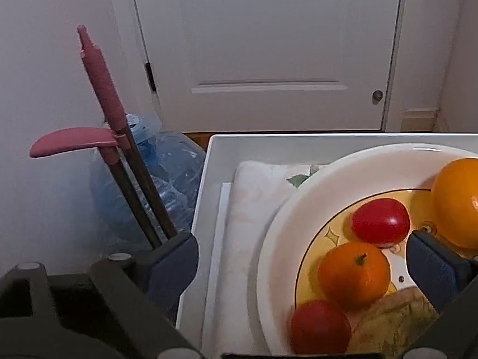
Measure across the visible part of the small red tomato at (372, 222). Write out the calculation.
Real size ≈ 3.6 cm
Edge pixels: (351, 222), (410, 222)
Size in pixels = 410 - 351 = 59 px
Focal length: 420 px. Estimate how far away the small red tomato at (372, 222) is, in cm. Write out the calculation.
Depth = focal length · real size / size in pixels = 420 · 3.6 / 59 = 25.6 cm
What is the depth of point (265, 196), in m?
0.272
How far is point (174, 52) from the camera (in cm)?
119.9
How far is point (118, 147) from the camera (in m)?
0.411
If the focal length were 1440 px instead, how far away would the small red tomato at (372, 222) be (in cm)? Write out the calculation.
Depth = focal length · real size / size in pixels = 1440 · 3.6 / 59 = 87.9 cm
